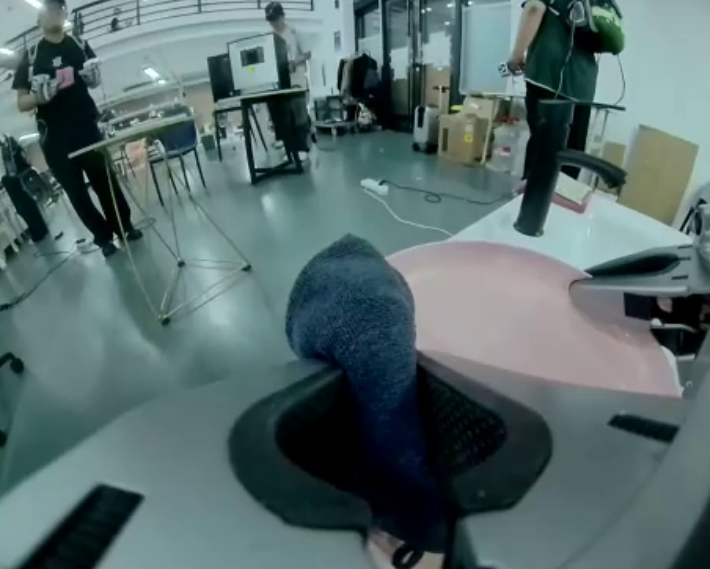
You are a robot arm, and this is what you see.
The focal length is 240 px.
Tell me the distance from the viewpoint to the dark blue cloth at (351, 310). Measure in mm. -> 101 mm
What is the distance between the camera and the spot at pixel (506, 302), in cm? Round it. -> 19 cm
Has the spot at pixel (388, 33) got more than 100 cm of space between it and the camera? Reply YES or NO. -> YES
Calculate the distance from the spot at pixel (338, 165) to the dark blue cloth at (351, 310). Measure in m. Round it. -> 2.36 m
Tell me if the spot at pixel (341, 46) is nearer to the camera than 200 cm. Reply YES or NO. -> NO
